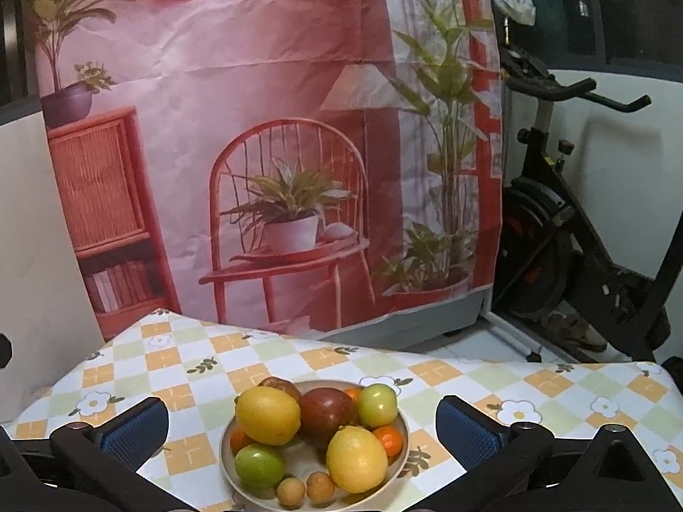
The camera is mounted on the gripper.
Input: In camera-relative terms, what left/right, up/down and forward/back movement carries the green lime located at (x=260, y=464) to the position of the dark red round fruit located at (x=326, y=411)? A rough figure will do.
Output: right: 63 millimetres, then up: 45 millimetres, then forward: 28 millimetres
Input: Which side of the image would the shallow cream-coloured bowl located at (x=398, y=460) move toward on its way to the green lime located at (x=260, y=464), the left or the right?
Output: left
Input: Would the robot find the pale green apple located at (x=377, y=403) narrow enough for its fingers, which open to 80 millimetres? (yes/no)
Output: yes
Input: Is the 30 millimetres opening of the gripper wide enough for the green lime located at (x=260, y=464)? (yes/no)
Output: no
